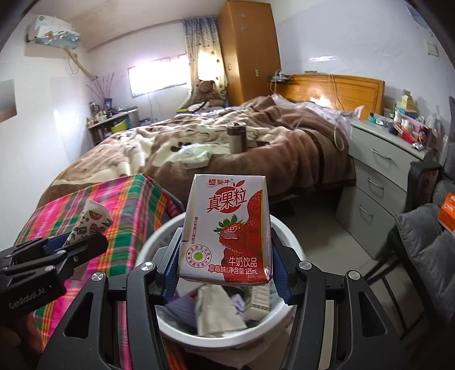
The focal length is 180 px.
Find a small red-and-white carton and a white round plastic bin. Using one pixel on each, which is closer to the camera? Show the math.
Small red-and-white carton: pixel (226, 242), depth: about 9.5 cm
White round plastic bin: pixel (161, 236), depth: about 28.0 cm
Compare the depths: 9.5 < 28.0
Answer: small red-and-white carton
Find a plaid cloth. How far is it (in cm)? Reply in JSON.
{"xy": [139, 206], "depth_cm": 38.0}
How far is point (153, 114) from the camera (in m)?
2.422
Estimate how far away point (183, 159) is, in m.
0.639
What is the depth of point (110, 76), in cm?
188.6
